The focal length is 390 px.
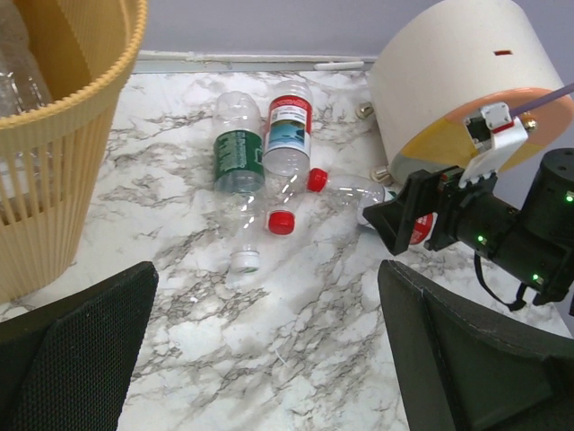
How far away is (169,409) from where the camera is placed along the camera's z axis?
14.77 inches

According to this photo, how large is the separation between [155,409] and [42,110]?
0.33 m

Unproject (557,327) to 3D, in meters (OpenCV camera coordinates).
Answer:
(0.499, 0.206, 0.710)

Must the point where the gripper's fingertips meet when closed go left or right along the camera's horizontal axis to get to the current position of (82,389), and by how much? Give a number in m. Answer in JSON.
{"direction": "left", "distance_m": 0.042}

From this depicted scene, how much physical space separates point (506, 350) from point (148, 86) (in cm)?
53.1

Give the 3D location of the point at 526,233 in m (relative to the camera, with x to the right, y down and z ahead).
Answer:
(0.215, 0.017, 0.349)

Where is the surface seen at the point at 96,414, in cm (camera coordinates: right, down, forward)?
(-5.0, 5.2, 10.0)

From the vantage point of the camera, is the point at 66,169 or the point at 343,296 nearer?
the point at 66,169

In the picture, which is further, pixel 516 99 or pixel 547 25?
pixel 547 25

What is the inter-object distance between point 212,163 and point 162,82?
0.437 ft

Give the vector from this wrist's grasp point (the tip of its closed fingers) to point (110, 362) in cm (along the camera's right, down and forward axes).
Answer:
(-4.2, 2.1, -4.1)

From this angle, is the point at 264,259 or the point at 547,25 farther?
the point at 547,25

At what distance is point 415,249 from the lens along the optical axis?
0.62m

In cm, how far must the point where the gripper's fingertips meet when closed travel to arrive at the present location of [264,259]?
34.2

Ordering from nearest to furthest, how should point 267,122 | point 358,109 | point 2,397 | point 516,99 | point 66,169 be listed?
point 2,397 → point 66,169 → point 516,99 → point 267,122 → point 358,109

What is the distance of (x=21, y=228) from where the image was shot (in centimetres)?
21.3

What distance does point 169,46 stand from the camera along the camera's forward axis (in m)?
0.54

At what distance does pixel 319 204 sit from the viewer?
0.56 meters

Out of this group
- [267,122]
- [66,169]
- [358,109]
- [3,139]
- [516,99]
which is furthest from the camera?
[358,109]

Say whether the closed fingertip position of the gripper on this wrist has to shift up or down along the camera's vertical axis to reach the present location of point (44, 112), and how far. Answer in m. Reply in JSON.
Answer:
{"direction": "up", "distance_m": 0.055}

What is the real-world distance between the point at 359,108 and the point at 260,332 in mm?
433

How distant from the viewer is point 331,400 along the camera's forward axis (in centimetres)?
45.5

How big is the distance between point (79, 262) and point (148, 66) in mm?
279

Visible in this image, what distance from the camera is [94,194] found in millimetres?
424

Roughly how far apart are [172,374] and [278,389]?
0.12 m

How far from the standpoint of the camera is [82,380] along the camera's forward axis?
0.305 feet

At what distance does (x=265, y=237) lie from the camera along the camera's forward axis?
1.646 feet
